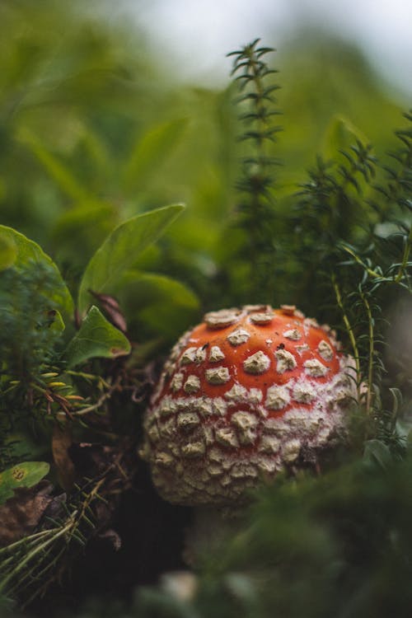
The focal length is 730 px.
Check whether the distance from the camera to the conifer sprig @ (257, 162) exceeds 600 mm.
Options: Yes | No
No
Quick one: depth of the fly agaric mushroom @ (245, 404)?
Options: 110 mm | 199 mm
199 mm
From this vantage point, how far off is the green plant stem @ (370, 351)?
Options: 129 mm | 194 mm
194 mm
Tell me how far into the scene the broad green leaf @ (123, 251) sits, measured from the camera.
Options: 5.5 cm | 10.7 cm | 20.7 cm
20.7 cm
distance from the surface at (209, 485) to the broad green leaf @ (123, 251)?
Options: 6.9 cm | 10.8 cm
6.9 cm
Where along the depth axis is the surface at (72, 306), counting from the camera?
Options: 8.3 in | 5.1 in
8.3 in
